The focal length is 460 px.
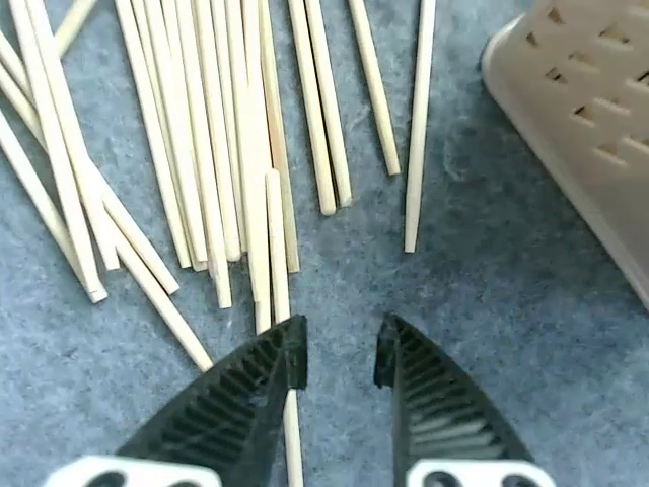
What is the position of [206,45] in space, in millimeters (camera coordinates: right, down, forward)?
(-49, -75, 172)

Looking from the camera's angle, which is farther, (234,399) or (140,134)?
(140,134)

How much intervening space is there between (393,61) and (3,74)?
0.481ft

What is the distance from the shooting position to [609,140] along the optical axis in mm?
150

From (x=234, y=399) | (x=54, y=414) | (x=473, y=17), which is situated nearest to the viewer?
(x=234, y=399)

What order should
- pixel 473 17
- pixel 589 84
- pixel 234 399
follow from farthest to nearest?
pixel 473 17 > pixel 589 84 > pixel 234 399

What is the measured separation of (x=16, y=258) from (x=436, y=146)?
166mm

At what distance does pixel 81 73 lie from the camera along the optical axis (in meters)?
0.176

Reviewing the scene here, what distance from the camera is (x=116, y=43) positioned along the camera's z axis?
17.7 cm

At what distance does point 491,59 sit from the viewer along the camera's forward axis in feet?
0.600

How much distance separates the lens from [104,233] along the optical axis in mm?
163

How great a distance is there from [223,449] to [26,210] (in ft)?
0.460

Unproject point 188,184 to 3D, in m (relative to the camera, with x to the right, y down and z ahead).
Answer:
(-0.055, -0.022, 0.169)

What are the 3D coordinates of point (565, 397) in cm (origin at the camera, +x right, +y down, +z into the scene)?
(9.1, 6.1, 18.3)

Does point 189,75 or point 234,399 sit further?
point 189,75

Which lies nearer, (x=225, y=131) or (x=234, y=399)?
(x=234, y=399)

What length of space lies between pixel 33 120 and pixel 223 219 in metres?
0.077

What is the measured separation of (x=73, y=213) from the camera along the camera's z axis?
0.525ft

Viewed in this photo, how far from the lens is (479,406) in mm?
91

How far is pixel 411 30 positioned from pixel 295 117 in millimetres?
60

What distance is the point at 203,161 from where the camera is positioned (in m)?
0.170

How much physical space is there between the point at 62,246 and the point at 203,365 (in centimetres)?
6.7

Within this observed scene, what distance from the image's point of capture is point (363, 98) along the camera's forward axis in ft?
0.602
